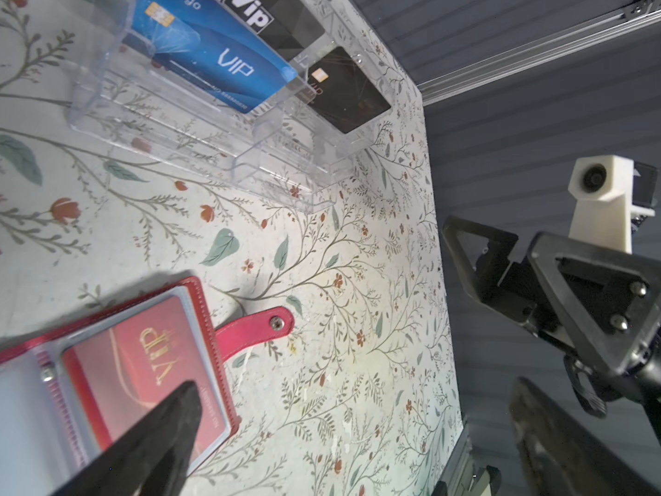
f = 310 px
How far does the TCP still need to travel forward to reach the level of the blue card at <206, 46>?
About 5.4 inches
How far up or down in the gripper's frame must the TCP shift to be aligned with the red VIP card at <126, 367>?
Down by 1.7 inches
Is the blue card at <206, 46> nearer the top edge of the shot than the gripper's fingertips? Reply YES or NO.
YES
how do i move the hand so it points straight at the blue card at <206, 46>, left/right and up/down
Left by 3.3 inches, then up by 3.5 inches
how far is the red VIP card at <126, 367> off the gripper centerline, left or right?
Left by 4.4 inches
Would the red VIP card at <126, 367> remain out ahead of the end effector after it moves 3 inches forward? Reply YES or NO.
NO
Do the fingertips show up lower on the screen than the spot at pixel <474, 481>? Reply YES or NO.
NO
